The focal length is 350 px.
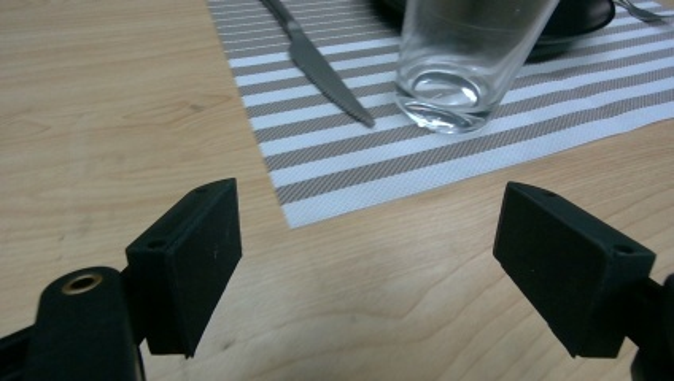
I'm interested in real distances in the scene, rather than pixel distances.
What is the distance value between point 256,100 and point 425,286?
0.487 feet

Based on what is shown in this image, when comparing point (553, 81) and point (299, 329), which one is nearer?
point (299, 329)

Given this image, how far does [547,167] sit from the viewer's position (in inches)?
7.65

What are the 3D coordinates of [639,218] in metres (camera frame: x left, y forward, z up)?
(-0.155, 0.175, -0.014)

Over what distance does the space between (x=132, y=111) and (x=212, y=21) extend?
0.119 m

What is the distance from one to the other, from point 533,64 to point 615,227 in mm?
150

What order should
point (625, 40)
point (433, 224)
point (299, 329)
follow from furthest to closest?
1. point (625, 40)
2. point (433, 224)
3. point (299, 329)

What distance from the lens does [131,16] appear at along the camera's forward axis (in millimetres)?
277

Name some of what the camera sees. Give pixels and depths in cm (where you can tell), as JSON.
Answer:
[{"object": "glass", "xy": [460, 64]}, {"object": "placemat", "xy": [382, 159], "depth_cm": 19.0}, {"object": "knife", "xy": [318, 67], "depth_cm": 23.9}]

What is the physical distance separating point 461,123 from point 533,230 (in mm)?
130

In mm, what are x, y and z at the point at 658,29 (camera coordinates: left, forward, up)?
(-297, 318, 150)

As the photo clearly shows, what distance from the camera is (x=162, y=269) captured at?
0.065 metres

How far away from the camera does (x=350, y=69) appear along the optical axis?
245mm

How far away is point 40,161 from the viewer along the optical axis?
17.6 cm

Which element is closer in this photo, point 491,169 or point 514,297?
point 514,297

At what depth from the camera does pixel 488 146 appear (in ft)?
0.662

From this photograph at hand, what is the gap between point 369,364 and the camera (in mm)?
125

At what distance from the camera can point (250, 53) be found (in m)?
0.250
